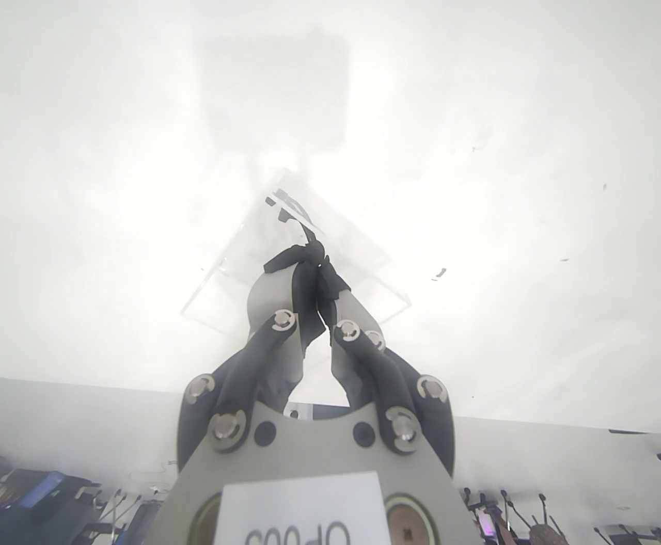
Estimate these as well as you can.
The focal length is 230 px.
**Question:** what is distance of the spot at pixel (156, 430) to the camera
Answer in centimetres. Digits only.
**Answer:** 219.2

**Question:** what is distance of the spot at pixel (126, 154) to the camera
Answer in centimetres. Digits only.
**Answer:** 12.5

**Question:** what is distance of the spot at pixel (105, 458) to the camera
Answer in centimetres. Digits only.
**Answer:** 262.2

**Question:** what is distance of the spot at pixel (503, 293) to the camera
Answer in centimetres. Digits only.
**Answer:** 17.1

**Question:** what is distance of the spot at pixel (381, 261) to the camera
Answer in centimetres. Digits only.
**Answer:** 15.9

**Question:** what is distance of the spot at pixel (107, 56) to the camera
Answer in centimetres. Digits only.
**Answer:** 10.1

